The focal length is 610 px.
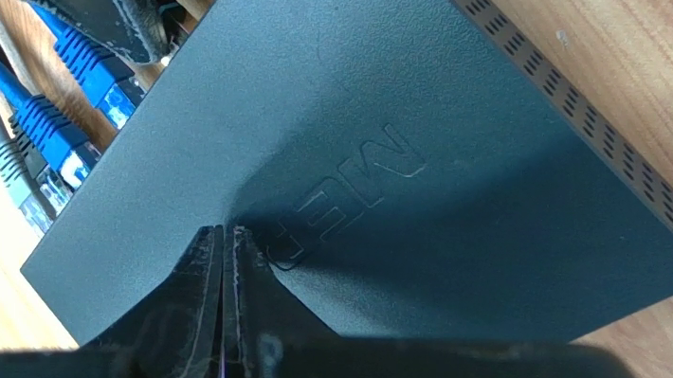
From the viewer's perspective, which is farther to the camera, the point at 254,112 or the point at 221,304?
the point at 254,112

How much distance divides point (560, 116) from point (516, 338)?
47 millimetres

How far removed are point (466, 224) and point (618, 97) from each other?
40 mm

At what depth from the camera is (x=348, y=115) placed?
127 millimetres

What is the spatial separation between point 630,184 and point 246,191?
7.6 cm

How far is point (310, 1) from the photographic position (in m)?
0.121

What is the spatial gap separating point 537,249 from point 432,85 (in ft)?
0.120

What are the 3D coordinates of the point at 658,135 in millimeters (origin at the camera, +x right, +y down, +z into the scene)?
(62, -11, 133)

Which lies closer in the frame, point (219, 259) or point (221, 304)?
point (221, 304)

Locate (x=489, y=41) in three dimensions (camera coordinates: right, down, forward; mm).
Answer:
(26, -26, 112)

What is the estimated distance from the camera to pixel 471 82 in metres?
0.116

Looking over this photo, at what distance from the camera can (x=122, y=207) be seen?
0.528 feet

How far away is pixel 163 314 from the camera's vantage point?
0.292 feet

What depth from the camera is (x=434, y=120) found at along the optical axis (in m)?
0.121

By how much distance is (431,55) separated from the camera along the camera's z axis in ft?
0.382

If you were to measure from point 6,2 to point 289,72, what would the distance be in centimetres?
11.9

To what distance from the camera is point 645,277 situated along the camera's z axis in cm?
11.8

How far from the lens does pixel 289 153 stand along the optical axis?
13.6cm

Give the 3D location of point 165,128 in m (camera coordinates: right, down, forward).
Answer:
(-0.042, -0.015, 0.146)

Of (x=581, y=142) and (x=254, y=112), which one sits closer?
(x=581, y=142)
